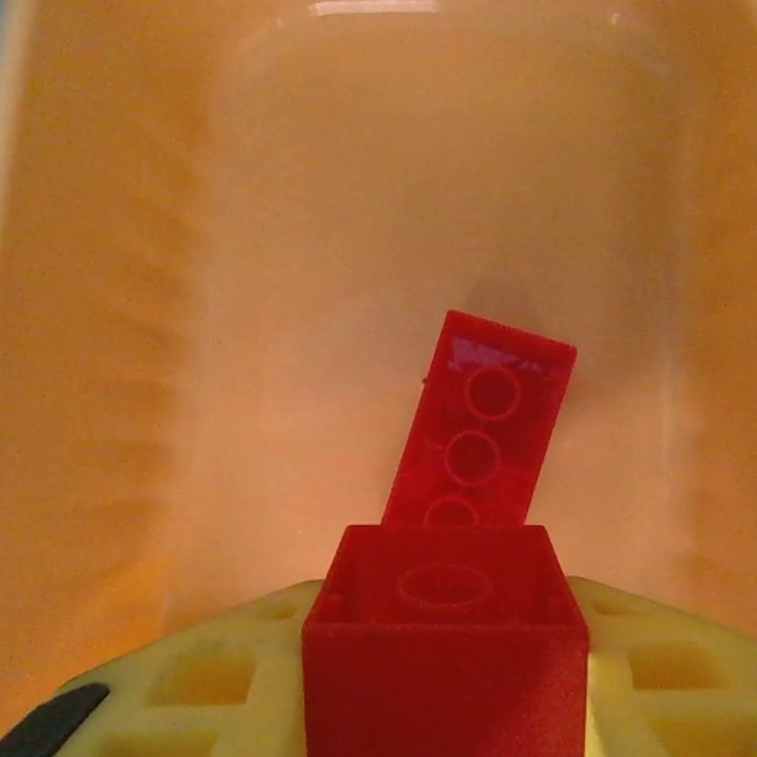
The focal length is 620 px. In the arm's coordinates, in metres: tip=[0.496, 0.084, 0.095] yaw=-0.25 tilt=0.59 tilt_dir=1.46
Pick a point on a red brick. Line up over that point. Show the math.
Red brick: pixel (443, 639)
Where the gripper would land: (442, 612)
Error right in the picture: about 0.003 m
Error up in the picture: about 0.005 m, ignoring height (the point only appears below the landing spot because of the viewpoint)
Picture right, in the arm's axes = (cos(yaw), sin(yaw)) = (cos(-0.25), sin(-0.25)) = (0.969, -0.247)
Picture up, in the arm's axes = (-sin(yaw), cos(yaw)) = (0.247, 0.969)
Move = error right * picture right + error up * picture up = 0.003 * (0.969, -0.247) + 0.005 * (0.247, 0.969) = (0.004, 0.004) m
New position = tip + move = (0.496, 0.084) + (0.004, 0.004) = (0.500, 0.088) m
Length of the move = sqrt(0.004^2 + 0.004^2) = 0.006 m
Lined up already (within 0.02 m)? 0.006 < 0.02, so yes
